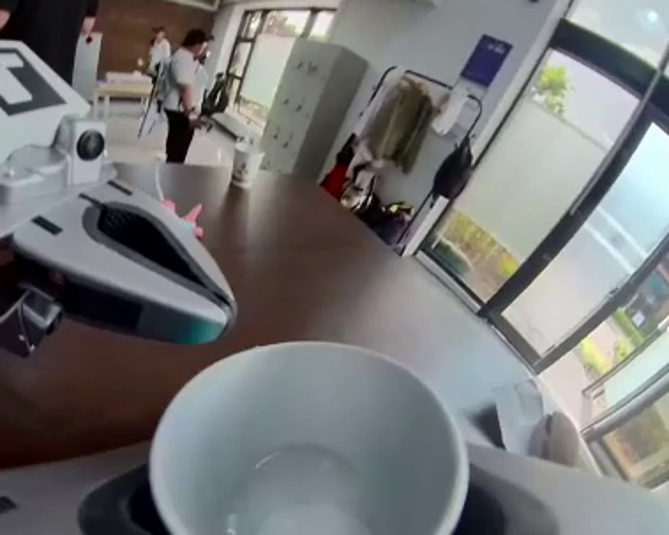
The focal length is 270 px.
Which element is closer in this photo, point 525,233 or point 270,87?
point 525,233

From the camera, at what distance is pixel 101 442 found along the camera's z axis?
14.2cm

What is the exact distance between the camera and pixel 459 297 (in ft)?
8.677

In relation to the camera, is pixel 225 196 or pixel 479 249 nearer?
pixel 225 196

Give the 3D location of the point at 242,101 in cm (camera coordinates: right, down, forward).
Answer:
(-181.7, -349.2, 495.1)

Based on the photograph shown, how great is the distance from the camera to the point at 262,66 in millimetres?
4338

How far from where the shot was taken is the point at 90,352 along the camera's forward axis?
19.3 centimetres

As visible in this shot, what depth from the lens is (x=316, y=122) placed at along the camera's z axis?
285.0 centimetres

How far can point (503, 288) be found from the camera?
2292 millimetres

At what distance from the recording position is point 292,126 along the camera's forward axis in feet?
9.827

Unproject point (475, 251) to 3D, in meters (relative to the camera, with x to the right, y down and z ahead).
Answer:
(1.397, -0.180, 2.511)

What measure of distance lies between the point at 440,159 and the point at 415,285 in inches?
81.65

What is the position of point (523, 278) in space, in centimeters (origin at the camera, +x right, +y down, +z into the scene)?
(170.8, 5.4, 216.2)

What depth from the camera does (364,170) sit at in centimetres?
248.0

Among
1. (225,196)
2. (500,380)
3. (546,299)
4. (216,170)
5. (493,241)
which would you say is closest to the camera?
(500,380)

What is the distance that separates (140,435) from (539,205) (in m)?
2.805

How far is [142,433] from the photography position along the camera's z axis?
0.165m

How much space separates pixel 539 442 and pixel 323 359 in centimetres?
49.6

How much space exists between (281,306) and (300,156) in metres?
3.010

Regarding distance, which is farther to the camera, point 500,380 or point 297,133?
point 297,133

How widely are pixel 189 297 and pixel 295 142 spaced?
3262mm

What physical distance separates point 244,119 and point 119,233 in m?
5.777

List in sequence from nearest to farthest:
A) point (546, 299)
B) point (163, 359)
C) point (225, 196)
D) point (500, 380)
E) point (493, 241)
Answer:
point (163, 359), point (500, 380), point (225, 196), point (546, 299), point (493, 241)
